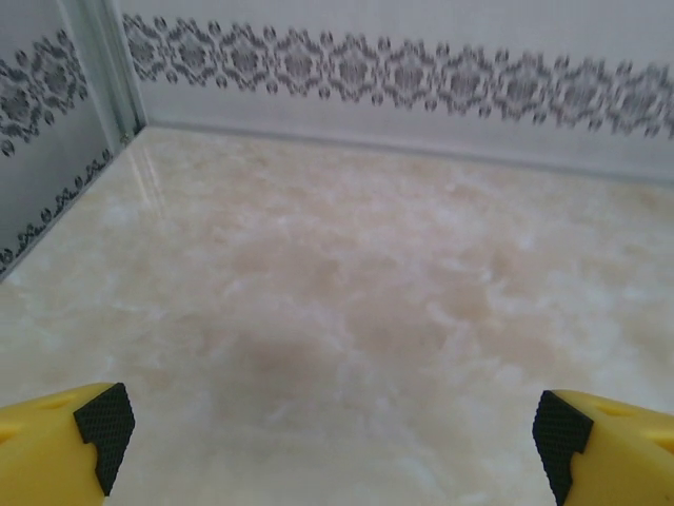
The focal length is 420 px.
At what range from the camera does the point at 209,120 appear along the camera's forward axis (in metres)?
0.51

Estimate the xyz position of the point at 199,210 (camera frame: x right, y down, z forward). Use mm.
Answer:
(-120, -42, 380)

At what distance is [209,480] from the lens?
0.728 feet

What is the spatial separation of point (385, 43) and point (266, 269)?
0.27 metres

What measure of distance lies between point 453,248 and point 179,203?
0.826 ft

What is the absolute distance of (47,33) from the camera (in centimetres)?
39.5

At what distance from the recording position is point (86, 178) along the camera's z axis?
472 millimetres

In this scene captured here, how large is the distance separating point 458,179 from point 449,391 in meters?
0.24

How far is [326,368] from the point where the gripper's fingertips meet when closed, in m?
0.18

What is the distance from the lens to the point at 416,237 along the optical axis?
14.44 inches

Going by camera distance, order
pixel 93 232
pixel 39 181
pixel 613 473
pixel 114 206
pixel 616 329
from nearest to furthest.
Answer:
1. pixel 613 473
2. pixel 616 329
3. pixel 93 232
4. pixel 114 206
5. pixel 39 181

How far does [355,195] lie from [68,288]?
0.837 feet

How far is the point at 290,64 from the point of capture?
450mm

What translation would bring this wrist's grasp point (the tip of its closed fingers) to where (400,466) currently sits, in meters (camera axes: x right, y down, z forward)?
(0.039, 0.084, 0.138)

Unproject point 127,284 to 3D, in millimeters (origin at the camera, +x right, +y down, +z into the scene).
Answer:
(-154, 21, 315)

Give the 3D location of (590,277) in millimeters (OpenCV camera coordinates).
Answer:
(216, 18, 341)

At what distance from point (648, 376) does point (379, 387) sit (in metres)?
0.18

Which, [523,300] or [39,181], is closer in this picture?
[523,300]

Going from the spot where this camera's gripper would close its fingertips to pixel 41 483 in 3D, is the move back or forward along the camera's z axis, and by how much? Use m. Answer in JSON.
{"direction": "back", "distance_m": 0.026}

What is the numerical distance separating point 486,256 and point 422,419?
16.1cm

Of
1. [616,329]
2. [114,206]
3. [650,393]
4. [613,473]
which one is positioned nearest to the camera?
[613,473]

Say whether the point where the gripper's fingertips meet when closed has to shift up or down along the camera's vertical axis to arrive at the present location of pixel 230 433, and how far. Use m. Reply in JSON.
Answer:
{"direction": "down", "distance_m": 0.069}

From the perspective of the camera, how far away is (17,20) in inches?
14.21

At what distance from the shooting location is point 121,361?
0.27 metres

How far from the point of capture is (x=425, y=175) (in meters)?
0.43

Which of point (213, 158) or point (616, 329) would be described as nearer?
point (616, 329)

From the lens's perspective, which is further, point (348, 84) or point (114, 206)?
point (348, 84)
